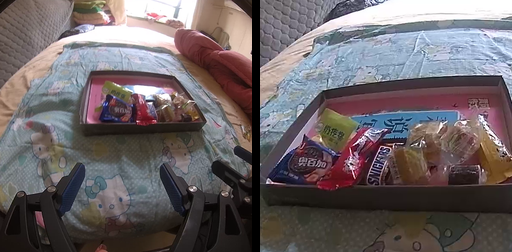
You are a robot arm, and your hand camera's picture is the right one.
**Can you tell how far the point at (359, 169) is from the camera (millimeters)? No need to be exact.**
I'd estimate 265mm.

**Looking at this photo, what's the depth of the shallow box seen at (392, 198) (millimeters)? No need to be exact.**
Its depth is about 236mm.

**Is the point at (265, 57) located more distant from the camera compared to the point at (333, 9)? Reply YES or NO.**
NO.

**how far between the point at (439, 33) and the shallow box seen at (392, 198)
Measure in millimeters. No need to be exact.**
Just about 550mm.

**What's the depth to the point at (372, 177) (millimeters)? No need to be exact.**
261mm, roughly.

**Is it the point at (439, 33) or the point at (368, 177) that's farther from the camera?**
My answer is the point at (439, 33).

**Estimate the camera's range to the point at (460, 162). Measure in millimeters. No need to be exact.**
The depth is 235mm.

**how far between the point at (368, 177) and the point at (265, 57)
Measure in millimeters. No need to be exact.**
approx 831mm

